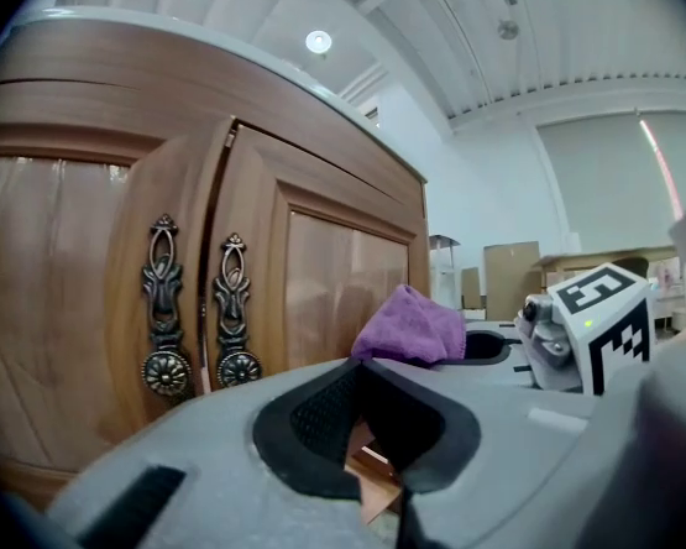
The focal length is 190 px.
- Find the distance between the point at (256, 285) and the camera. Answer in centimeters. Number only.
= 11.1
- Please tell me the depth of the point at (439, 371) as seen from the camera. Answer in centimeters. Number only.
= 11.7
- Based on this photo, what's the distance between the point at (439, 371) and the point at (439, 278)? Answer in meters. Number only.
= 1.963
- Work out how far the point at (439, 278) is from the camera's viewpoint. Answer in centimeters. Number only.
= 183.3
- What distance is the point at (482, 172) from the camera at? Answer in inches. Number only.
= 70.1
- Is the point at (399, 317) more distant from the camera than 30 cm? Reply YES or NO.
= NO
